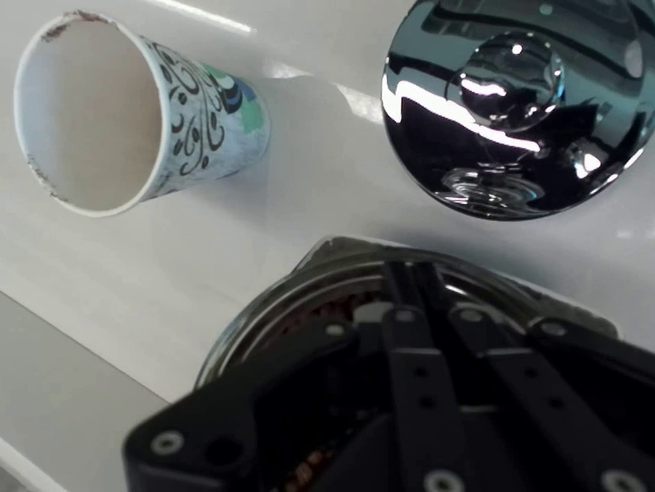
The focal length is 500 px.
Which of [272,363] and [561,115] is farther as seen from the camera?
[561,115]

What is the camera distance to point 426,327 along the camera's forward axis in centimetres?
12.4

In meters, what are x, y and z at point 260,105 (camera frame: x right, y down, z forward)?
(-0.040, -0.084, 0.298)

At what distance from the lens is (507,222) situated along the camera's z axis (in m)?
0.27

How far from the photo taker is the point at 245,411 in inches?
3.63

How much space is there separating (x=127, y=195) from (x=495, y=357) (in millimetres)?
197

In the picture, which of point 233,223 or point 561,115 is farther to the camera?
point 233,223

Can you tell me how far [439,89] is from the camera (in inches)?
10.19

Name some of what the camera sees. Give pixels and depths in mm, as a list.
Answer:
- paper cup (213, 127): 242 mm

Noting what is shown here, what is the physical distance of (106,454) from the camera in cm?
33.6

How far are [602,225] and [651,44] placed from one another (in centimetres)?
8.4

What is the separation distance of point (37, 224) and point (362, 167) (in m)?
0.29

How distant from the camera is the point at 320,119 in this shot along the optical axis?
0.30 metres

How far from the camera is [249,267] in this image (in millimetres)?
343

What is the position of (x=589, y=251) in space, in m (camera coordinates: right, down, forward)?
(0.134, 0.003, 0.260)

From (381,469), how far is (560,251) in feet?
0.72

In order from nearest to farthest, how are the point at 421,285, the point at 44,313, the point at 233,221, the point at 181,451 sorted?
the point at 181,451, the point at 421,285, the point at 233,221, the point at 44,313

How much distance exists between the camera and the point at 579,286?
0.27m
